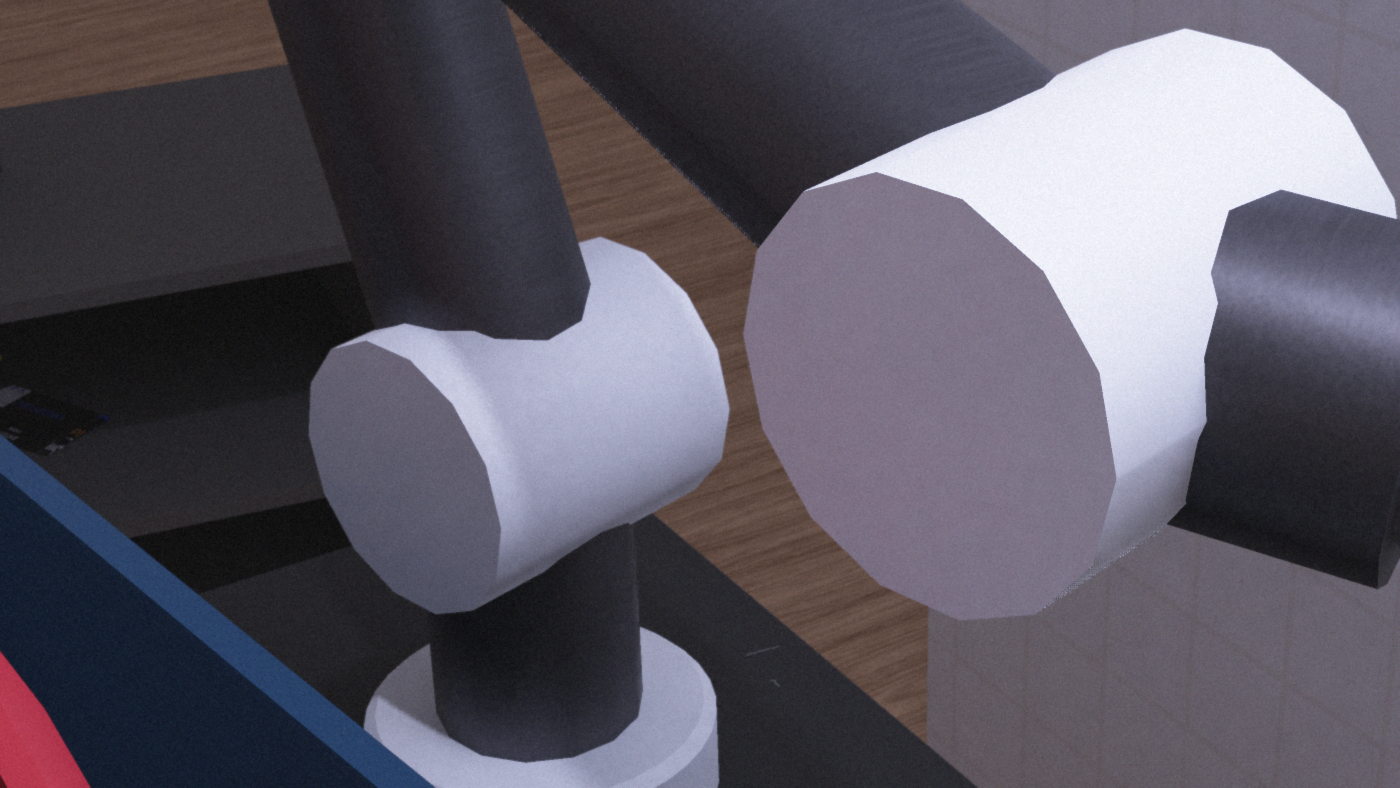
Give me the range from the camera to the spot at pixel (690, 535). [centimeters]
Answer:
about 254.4 cm
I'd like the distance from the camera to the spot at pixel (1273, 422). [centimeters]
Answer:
about 46.0 cm
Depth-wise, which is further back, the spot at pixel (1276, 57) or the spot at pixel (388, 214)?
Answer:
the spot at pixel (388, 214)
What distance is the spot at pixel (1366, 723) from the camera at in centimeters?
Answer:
about 95.2 cm
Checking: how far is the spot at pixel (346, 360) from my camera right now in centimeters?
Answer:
about 77.0 cm
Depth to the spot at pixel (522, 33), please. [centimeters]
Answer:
about 382.7 cm
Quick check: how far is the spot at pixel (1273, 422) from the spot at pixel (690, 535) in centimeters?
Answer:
about 209.1 cm
